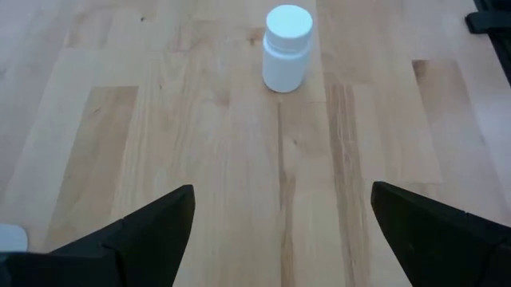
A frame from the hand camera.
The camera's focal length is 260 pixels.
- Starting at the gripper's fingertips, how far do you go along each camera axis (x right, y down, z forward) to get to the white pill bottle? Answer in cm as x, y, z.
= (1.3, -10.0, 8.4)
